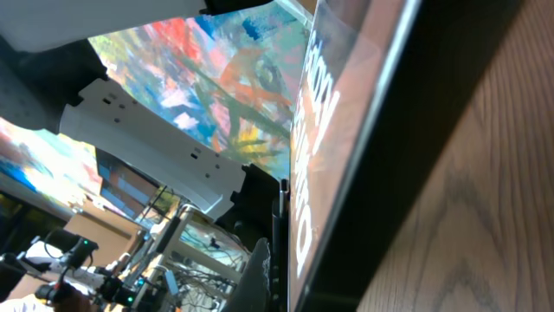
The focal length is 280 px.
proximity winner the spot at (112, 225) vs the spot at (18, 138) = the spot at (18, 138)
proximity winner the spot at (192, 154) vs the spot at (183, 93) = the spot at (192, 154)
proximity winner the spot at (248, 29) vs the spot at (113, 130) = the spot at (113, 130)
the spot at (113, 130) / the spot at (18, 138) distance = 322 cm
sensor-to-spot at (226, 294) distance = 248 cm
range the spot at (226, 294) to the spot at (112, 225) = 202 cm
